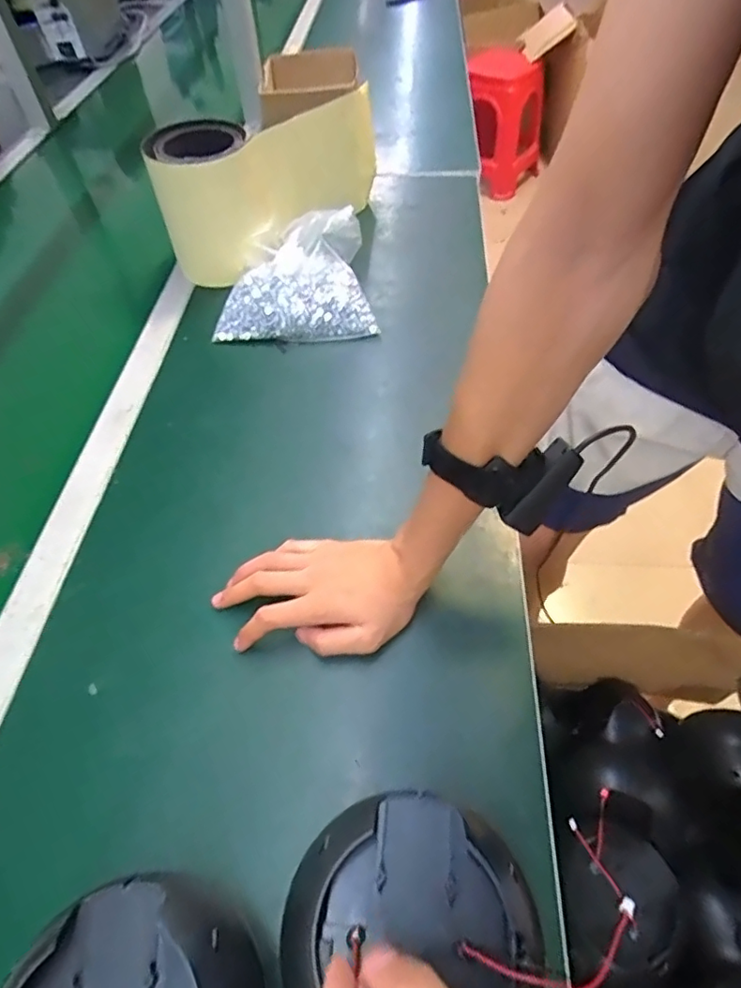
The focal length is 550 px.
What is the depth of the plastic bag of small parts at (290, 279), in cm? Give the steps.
Endpoints: (214, 330), (379, 329)
Physical size ≈ 21.0 cm
Apparent size = sqrt((379 - 214)^2 + (330 - 329)^2) = 165 px
Distance from the camera = focal length * physical size / apparent size = 550 * 21.0 / 165 = 70.0 cm
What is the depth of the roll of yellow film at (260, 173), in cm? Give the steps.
Endpoints: (158, 206), (375, 156)
Physical size ≈ 30.8 cm
Apparent size = sqrt((375 - 158)^2 + (206 - 156)^2) = 223 px
Distance from the camera = focal length * physical size / apparent size = 550 * 30.8 / 223 = 76.0 cm
